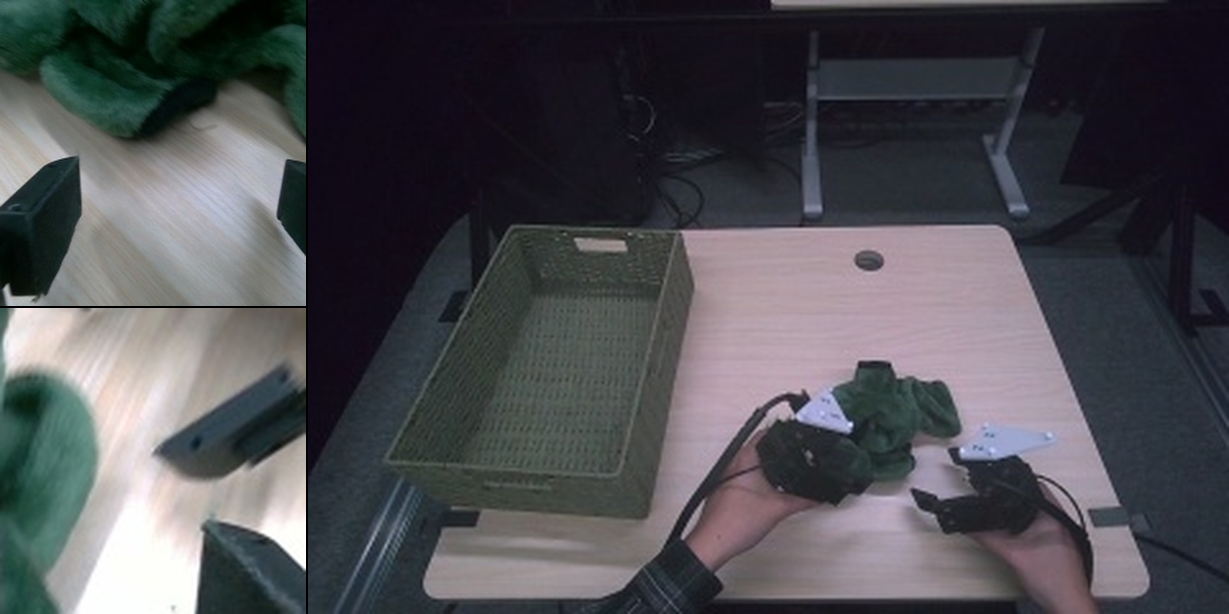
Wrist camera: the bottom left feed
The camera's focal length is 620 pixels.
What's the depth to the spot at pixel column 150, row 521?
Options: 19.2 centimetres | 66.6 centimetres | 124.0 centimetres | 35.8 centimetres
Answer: 19.2 centimetres
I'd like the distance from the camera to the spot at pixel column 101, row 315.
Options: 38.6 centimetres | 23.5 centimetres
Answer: 23.5 centimetres
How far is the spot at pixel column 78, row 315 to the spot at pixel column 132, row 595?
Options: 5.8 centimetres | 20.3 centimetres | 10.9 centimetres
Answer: 10.9 centimetres
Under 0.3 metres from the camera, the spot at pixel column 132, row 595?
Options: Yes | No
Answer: Yes
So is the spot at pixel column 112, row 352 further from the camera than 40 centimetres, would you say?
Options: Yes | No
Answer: No
